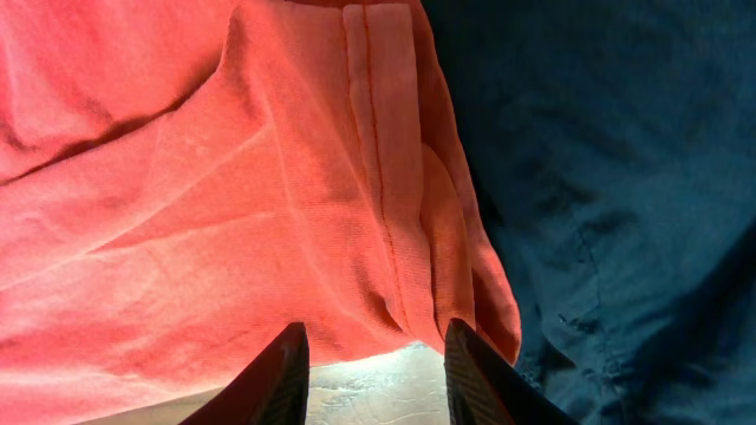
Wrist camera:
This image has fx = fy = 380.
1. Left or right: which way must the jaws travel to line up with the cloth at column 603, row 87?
right
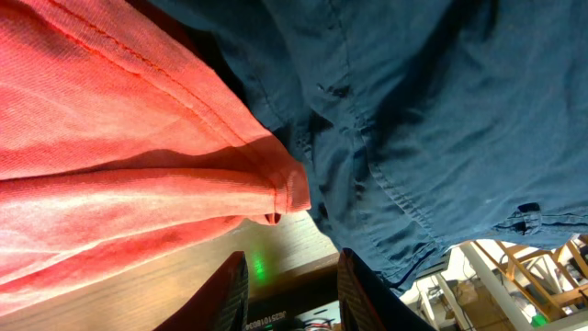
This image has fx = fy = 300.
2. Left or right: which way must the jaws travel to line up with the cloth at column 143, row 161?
left
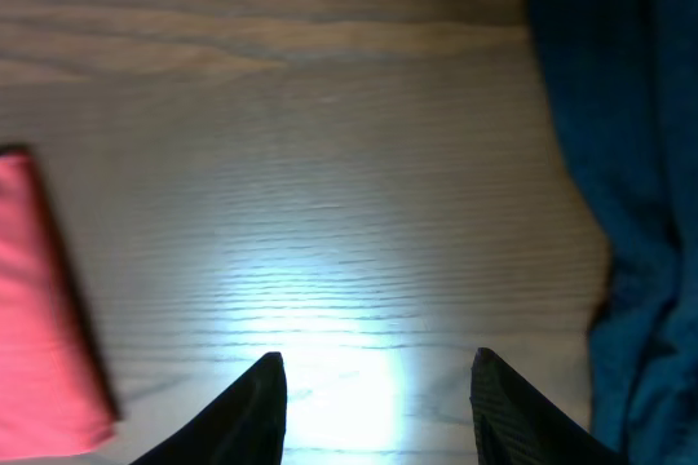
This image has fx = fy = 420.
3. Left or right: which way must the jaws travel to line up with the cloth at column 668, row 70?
right
